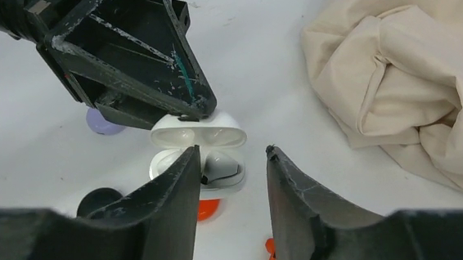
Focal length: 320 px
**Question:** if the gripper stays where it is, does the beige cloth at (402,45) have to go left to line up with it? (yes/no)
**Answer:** yes

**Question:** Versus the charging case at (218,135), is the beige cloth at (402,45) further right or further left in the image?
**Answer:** right

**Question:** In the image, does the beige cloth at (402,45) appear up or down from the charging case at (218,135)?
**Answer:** up

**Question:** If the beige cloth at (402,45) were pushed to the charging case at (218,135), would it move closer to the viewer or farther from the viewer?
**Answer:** closer

